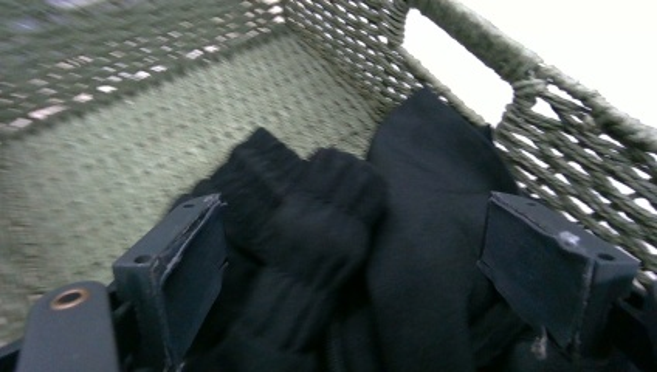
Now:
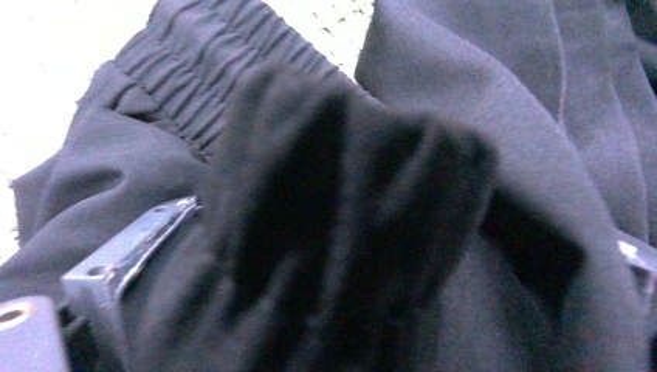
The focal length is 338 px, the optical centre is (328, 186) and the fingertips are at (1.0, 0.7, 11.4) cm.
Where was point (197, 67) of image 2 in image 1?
[241, 169]
